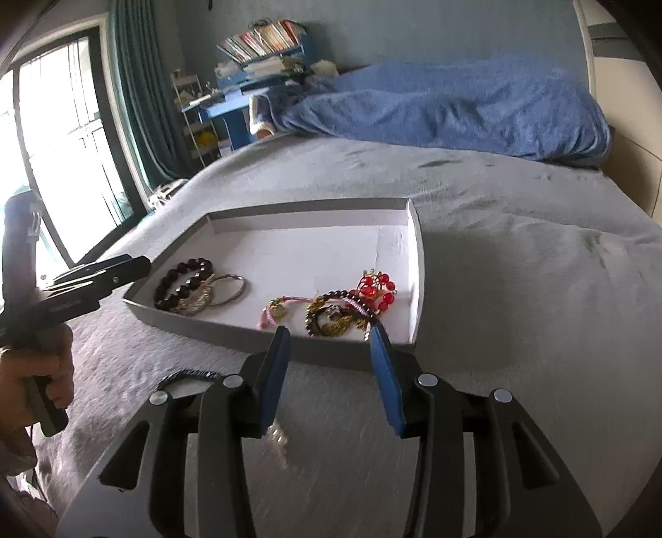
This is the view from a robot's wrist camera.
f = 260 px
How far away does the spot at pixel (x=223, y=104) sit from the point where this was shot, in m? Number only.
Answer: 1.276
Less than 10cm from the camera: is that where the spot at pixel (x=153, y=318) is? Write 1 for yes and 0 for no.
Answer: 0
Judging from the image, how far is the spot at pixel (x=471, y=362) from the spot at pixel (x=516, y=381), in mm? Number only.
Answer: 38
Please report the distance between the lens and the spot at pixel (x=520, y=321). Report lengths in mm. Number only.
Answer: 161
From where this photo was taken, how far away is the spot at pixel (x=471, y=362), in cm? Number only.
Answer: 14.8
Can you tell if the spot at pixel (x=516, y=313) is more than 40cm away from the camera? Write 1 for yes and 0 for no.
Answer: 0
